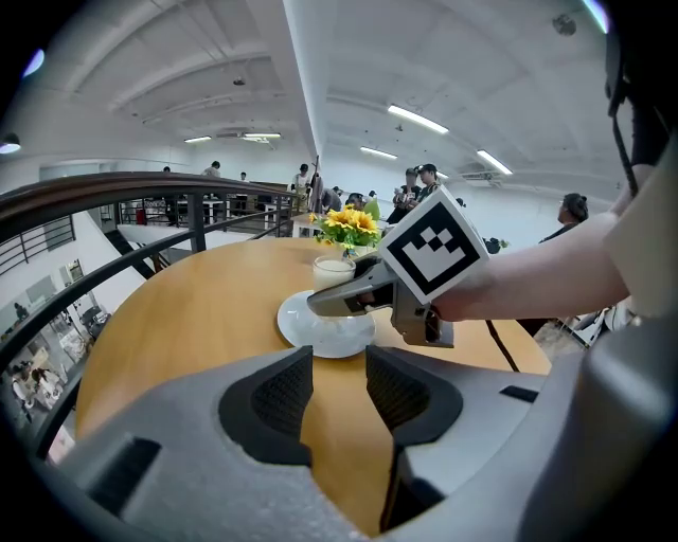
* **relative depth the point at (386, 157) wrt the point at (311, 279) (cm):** 446
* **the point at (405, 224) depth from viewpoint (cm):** 11
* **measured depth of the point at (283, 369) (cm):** 7
